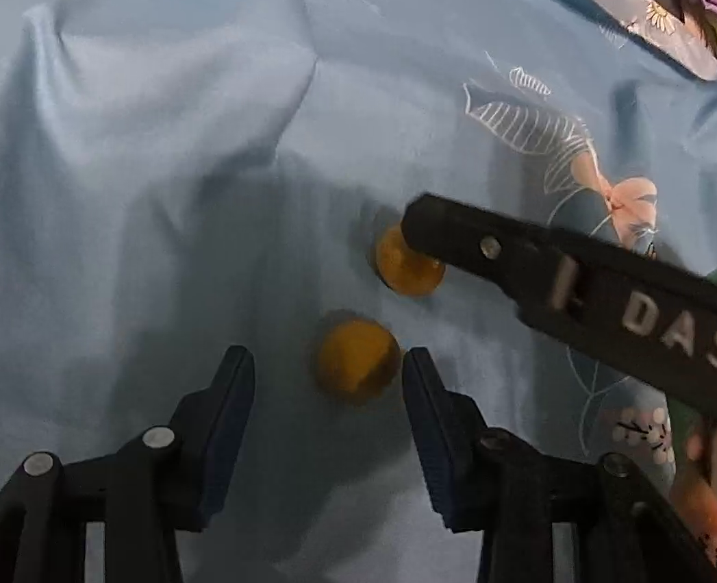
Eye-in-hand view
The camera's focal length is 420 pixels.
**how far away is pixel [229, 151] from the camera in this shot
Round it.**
Depth: 0.14 meters.

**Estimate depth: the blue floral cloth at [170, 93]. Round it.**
The camera is 0.13 meters from the blue floral cloth at [170, 93].

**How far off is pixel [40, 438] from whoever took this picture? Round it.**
It's roughly 0.09 meters from the lens.

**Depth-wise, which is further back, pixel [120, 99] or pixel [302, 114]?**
pixel [302, 114]

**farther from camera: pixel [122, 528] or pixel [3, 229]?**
pixel [3, 229]

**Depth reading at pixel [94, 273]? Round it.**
I'd estimate 0.11 meters.

